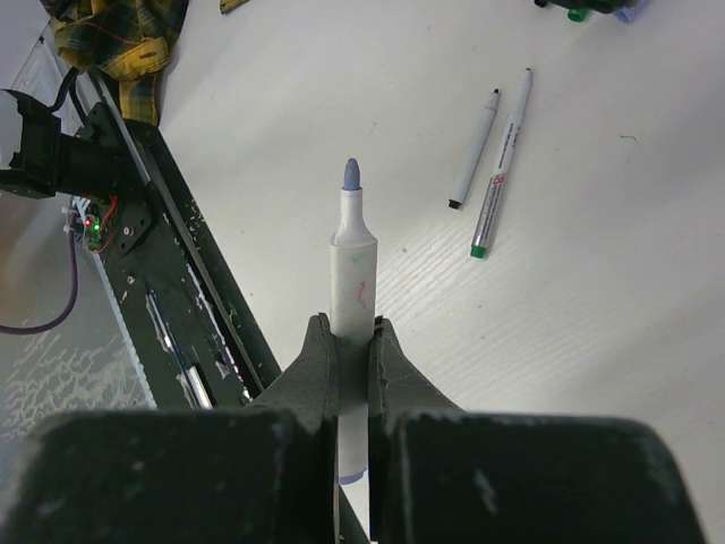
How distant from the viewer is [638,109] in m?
0.263

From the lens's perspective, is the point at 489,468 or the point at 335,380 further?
the point at 335,380

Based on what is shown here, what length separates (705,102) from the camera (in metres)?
0.247

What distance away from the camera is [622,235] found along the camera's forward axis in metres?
0.262

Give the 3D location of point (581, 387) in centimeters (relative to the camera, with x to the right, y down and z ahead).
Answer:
(13.4, 6.9, 26.8)

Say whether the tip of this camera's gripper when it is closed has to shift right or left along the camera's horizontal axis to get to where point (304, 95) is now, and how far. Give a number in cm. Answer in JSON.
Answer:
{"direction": "left", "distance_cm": 5.0}

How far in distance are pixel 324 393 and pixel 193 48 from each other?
1.633 feet

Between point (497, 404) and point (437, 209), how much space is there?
0.461 ft

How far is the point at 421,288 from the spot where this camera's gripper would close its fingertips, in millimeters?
180

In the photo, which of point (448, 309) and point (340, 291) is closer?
point (340, 291)

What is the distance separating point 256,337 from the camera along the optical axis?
0.405 meters

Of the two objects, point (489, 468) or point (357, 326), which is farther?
point (357, 326)

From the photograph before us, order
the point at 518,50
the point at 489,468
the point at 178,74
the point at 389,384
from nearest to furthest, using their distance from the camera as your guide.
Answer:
the point at 489,468 → the point at 389,384 → the point at 518,50 → the point at 178,74

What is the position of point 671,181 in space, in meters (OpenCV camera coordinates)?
(0.178, -0.053, 0.252)

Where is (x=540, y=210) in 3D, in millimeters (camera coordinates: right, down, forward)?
(116, -41, 286)

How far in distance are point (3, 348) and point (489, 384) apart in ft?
2.217

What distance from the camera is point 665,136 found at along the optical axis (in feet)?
0.837

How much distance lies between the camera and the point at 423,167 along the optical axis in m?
0.329

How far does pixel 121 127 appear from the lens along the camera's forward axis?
1.703 feet

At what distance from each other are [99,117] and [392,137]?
397mm

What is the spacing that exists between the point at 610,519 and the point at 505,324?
274 mm

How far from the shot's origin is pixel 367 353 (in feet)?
0.359

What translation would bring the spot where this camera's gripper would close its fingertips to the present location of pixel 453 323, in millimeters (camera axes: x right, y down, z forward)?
(66, 18, 160)

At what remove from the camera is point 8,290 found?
0.625 m

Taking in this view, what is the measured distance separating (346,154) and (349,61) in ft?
0.261

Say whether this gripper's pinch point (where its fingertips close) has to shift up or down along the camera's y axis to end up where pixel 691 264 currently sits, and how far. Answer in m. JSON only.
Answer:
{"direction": "up", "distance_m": 0.022}

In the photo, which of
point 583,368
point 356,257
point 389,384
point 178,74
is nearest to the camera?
point 389,384
